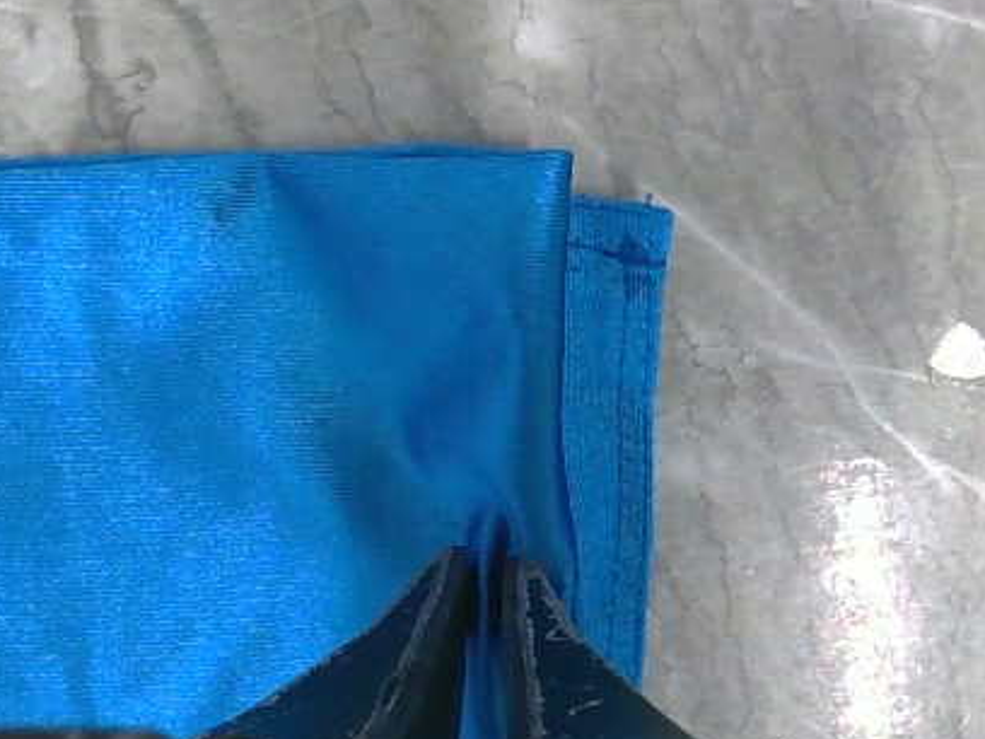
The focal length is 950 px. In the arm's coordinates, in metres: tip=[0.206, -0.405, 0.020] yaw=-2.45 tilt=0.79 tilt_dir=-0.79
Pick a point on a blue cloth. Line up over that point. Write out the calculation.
Blue cloth: pixel (117, 428)
Going straight down, the gripper lands at: (486, 581)
Error right in the image ≈ -0.060 m
Error up in the image ≈ 0.023 m
Image right, in the arm's axes = (cos(yaw), sin(yaw)) = (cos(-2.45), sin(-2.45)) = (-0.770, -0.638)
Image up, in the arm's axes = (-sin(yaw), cos(yaw)) = (0.638, -0.770)
Move = error right * image right + error up * image up = -0.060 * (-0.770, -0.638) + 0.023 * (0.638, -0.770) = (0.061, 0.021) m
Goal = tip + move = (0.206, -0.405) + (0.061, 0.021) = (0.267, -0.384) m
Distance to move = sqrt(0.061^2 + 0.021^2) = 0.065 m
Lined up before moving (within 0.02 m)? 0.065 >= 0.02, so no
